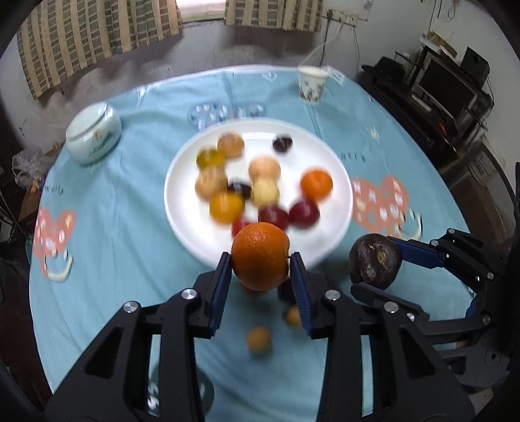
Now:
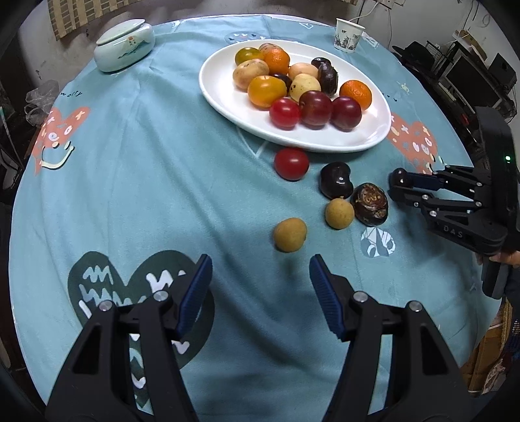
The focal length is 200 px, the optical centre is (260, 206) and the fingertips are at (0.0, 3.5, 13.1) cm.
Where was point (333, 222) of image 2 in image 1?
[291, 325]
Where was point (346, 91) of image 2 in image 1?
[305, 186]
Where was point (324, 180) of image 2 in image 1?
[283, 293]
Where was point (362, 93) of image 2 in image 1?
[321, 185]
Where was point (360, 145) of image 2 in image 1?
[321, 250]
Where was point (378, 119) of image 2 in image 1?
[340, 204]
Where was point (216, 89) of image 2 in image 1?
[181, 206]
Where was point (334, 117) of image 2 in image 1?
[293, 223]
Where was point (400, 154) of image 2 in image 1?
[365, 231]
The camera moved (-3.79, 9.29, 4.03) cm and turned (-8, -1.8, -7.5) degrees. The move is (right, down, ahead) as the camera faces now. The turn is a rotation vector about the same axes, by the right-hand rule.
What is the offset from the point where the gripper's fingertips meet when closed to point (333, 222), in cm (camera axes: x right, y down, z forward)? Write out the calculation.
In image 1: (291, 325)
Lens distortion: too large to triangulate
Depth ≈ 16.1 cm
Right of the camera ≈ 6.3 cm
Down from the camera ≈ 1.4 cm
From the fingertips = (right, down, depth) - fingertips = (6.3, 1.4, 16.1) - (0.0, 3.5, 13.1) = (6.3, -2.1, 3.0) cm
Between the fingers? no
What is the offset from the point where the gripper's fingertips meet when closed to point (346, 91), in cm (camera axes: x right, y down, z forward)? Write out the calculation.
In image 1: (305, 186)
Lens distortion: too large to triangulate
Depth ≈ 20.6 cm
Right of the camera ≈ 11.0 cm
Down from the camera ≈ -14.6 cm
From the fingertips = (right, down, depth) - fingertips = (11.0, -14.6, 20.6) - (0.0, 3.5, 13.1) = (11.0, -18.1, 7.5) cm
Between the fingers? no
